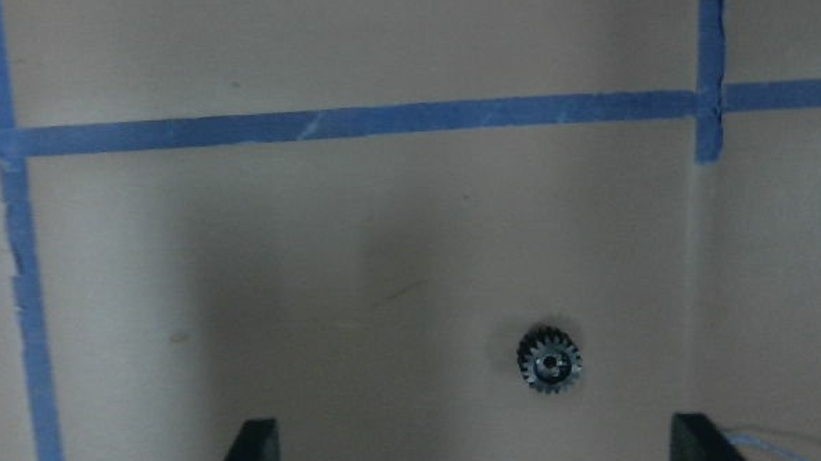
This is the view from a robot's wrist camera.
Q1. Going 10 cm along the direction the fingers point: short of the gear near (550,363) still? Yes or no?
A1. no

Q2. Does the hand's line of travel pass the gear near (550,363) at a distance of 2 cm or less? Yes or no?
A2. no

